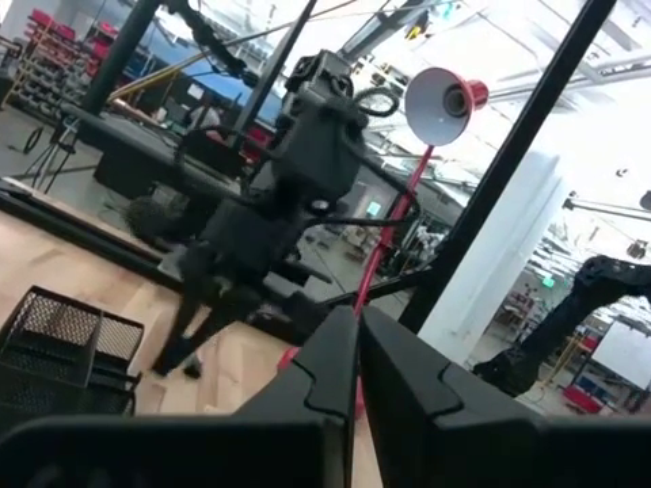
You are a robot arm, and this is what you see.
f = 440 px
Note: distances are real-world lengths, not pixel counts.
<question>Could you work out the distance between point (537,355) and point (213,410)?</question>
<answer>around 656 mm</answer>
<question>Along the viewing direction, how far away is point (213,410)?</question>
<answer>around 434 mm</answer>
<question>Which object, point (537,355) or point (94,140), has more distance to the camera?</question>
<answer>point (94,140)</answer>
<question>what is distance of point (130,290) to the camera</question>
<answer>around 569 mm</answer>
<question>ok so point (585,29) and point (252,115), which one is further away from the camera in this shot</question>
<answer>point (252,115)</answer>
